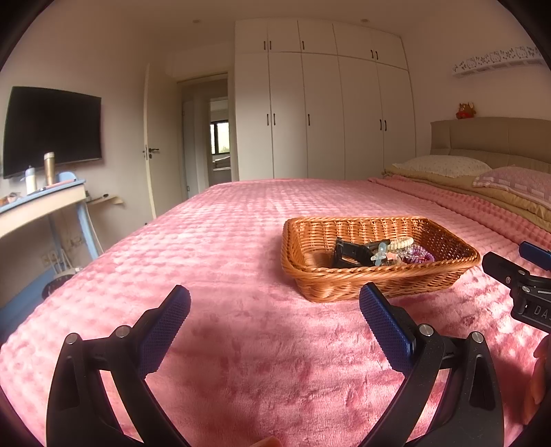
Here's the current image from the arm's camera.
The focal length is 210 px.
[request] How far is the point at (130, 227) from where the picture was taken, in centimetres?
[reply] 169.2 centimetres
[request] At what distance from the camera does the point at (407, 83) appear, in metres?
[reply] 1.749 metres
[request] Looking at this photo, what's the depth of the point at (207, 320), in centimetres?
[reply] 21.4 centimetres
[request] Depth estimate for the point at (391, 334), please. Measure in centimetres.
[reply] 6.7 centimetres
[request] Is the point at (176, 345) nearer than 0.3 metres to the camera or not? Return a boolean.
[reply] true
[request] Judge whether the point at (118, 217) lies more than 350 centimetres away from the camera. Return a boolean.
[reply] false
